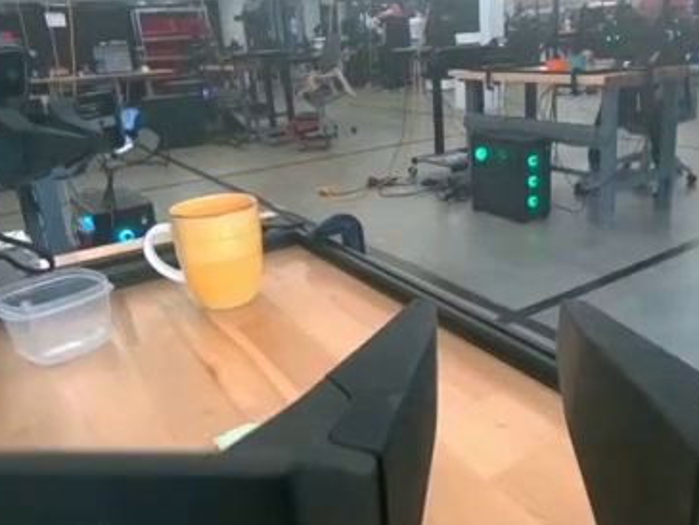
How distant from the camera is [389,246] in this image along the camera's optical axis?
345.7 cm

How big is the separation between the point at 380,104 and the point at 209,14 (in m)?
1.616

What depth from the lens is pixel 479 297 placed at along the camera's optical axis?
270.1cm

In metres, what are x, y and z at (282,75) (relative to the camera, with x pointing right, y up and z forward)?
(-0.556, 1.603, 5.382)

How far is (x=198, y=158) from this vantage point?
5.283 metres

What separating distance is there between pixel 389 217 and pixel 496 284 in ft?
4.177

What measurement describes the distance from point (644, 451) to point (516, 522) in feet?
0.988

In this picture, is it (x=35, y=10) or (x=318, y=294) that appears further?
(x=35, y=10)

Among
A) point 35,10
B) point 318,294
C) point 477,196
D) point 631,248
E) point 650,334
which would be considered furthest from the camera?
point 35,10

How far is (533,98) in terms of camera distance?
11.891ft

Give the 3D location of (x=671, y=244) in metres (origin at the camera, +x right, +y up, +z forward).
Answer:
(1.694, 0.093, 3.075)

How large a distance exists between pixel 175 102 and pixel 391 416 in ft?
18.539

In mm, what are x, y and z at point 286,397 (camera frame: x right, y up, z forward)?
(-46, -102, 490)

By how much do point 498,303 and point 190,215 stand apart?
2160 millimetres

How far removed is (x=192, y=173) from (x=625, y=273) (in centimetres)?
329.8

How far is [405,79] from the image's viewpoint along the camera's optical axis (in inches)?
208.66

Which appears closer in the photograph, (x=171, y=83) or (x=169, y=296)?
(x=169, y=296)

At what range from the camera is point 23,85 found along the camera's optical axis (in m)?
0.577

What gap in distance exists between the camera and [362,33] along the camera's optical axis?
5374 millimetres

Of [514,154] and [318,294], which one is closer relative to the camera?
[318,294]

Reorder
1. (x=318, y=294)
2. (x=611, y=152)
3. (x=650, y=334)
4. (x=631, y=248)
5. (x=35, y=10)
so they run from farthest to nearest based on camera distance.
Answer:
(x=35, y=10) → (x=611, y=152) → (x=631, y=248) → (x=650, y=334) → (x=318, y=294)

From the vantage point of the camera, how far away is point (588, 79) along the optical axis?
116.96 inches

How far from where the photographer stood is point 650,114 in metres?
3.482
